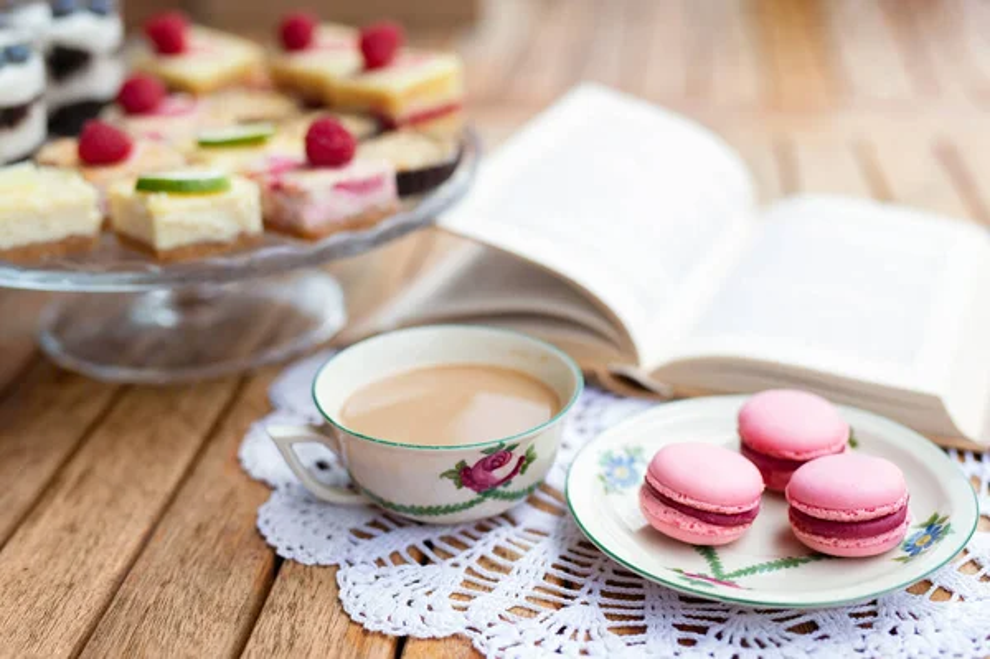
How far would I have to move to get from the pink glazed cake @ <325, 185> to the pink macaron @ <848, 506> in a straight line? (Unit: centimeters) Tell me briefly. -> Around 30.6cm, point to point.
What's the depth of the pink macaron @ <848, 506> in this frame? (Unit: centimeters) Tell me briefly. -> About 66.1cm from the camera.
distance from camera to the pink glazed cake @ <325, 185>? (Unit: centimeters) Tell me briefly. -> Estimated at 84.4cm.
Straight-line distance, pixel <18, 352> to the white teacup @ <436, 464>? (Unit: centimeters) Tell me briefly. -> Just about 30.2cm.
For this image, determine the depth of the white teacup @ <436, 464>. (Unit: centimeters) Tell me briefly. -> Depth: 69.7cm.
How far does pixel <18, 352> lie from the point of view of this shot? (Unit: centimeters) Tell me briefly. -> 90.4cm or so.
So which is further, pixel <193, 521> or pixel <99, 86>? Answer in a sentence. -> It's pixel <99, 86>.
